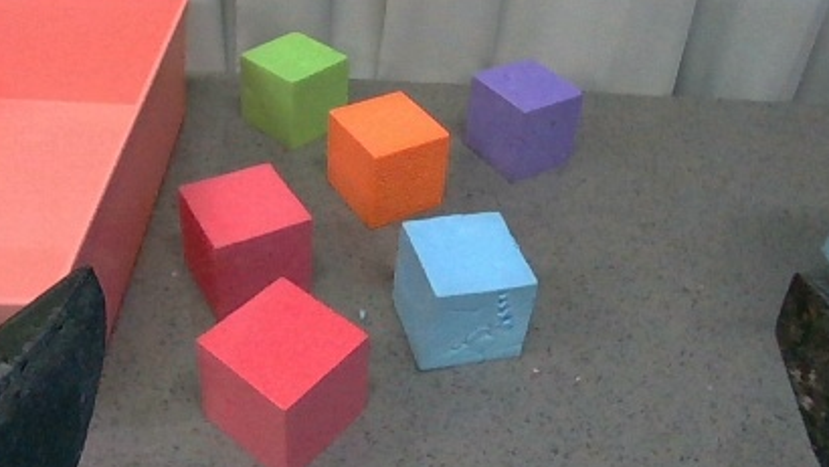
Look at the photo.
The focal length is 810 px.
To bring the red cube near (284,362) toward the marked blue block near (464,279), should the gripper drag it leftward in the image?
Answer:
no
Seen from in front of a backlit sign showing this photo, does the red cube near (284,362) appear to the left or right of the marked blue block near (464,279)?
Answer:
left
